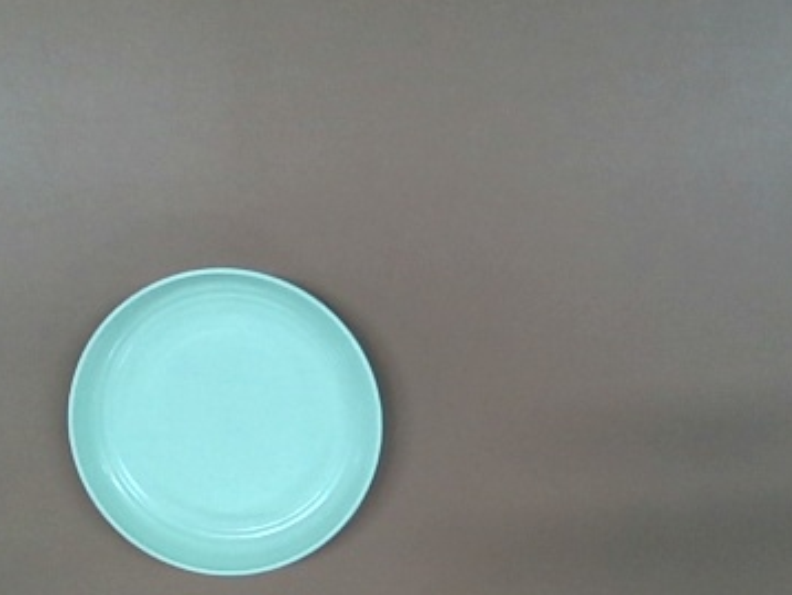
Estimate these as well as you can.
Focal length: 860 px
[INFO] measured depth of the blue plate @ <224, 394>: 55.6 cm
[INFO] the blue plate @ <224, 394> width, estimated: 19.9 cm
